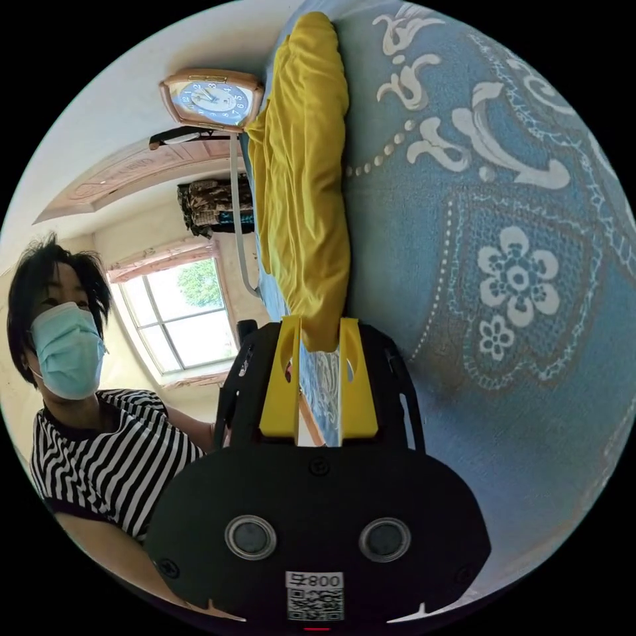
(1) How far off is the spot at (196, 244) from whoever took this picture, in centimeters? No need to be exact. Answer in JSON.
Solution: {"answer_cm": 243}
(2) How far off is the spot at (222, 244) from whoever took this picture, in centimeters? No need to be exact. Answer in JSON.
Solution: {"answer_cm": 264}
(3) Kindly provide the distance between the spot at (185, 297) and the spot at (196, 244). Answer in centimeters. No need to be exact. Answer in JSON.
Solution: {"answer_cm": 110}
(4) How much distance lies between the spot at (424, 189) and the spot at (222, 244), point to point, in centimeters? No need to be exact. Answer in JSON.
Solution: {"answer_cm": 331}
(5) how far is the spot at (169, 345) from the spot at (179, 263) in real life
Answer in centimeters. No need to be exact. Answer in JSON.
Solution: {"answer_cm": 197}
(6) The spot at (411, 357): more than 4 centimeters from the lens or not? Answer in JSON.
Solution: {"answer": true}
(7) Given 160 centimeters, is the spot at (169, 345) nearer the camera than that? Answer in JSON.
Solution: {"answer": false}
